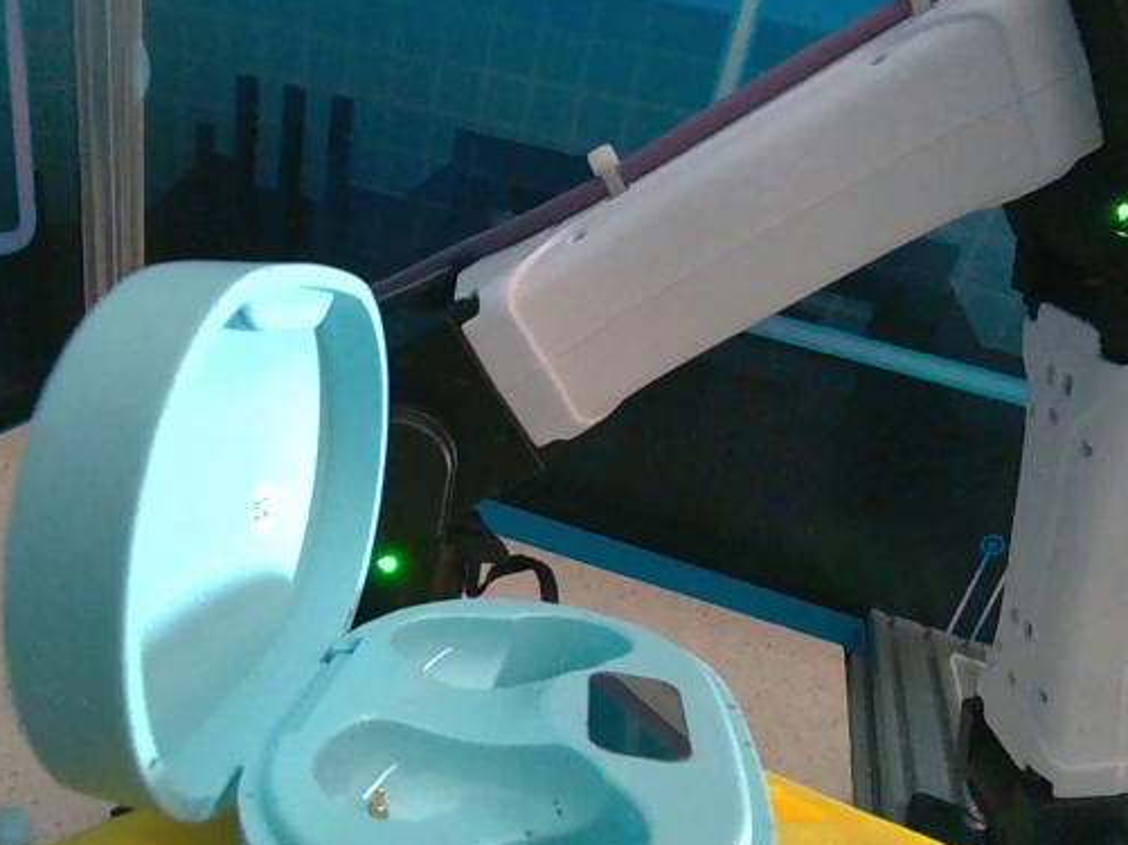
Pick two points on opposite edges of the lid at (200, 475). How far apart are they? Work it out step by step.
True size ≈ 4.6 cm
Endpoints: (146, 803), (236, 263)
Apparent size = sqrt((236 - 146)^2 + (803 - 263)^2) = 547 px
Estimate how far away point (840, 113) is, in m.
0.234
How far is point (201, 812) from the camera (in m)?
0.075
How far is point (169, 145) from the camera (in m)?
0.755
